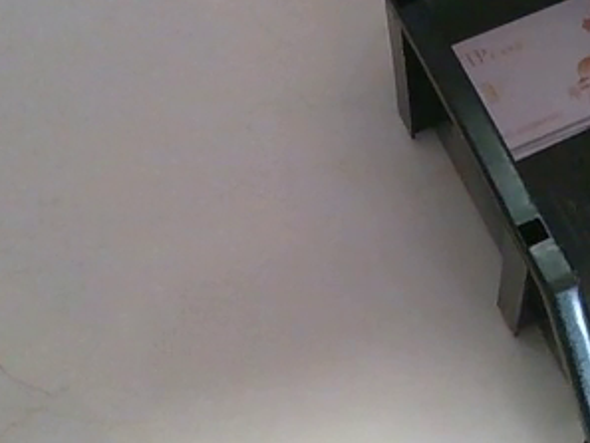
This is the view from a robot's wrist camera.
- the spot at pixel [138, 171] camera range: 33.2 centimeters
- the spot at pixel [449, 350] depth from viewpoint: 27.4 centimeters
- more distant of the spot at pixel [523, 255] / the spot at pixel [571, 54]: the spot at pixel [571, 54]
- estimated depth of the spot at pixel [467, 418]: 26.3 centimeters
